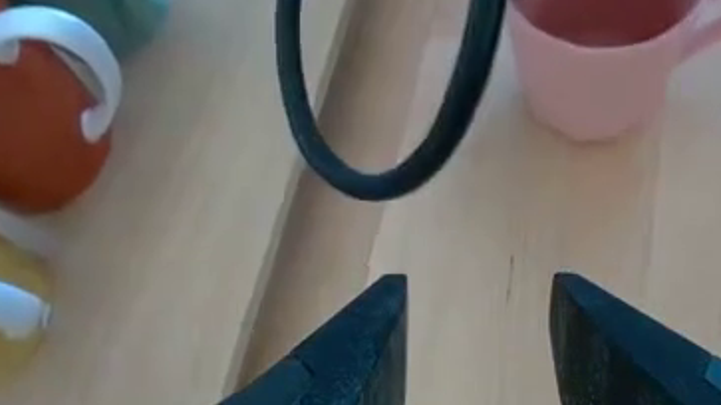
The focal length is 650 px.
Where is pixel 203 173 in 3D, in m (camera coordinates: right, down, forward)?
(-0.080, -0.015, 0.338)

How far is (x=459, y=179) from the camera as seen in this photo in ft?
1.142

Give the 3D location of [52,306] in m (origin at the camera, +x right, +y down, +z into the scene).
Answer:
(-0.150, 0.051, 0.330)

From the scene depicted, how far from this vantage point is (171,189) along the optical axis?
0.339 metres

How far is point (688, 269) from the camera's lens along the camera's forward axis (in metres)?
0.300

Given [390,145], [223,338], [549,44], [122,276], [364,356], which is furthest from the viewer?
[390,145]

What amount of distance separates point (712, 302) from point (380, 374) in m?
0.272

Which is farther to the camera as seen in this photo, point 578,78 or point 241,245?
point 241,245

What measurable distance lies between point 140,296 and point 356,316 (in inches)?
10.16

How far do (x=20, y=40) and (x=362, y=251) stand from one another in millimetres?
184

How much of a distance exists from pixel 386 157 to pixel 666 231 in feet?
0.503

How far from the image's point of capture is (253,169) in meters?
0.333

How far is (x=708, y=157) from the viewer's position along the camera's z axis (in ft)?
1.040

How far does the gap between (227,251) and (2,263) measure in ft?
0.321

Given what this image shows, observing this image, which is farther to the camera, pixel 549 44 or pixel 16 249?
pixel 16 249

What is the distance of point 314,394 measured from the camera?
0.217ft

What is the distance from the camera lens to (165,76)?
36.9cm

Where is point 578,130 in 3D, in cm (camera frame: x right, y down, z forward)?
(11.5, -3.8, 32.8)

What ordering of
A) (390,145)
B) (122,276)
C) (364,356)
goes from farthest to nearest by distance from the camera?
1. (390,145)
2. (122,276)
3. (364,356)

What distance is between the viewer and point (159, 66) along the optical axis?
1.221ft

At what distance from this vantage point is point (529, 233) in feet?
1.073
